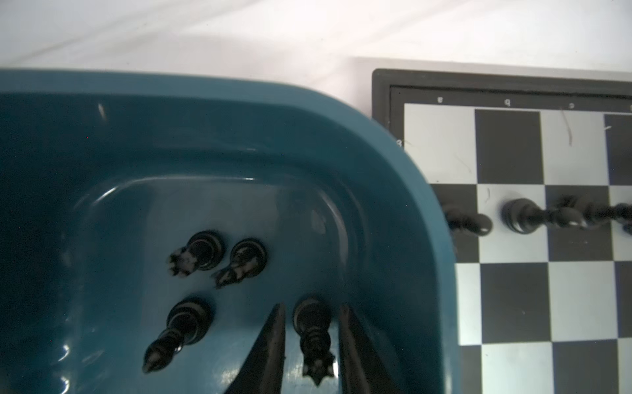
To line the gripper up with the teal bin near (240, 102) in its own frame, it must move 81 mm up.
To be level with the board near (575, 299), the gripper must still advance 12 mm.
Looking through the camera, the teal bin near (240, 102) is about 57 mm away.
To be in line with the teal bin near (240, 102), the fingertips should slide 18 mm to the left.
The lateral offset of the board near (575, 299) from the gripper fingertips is 129 mm to the right.
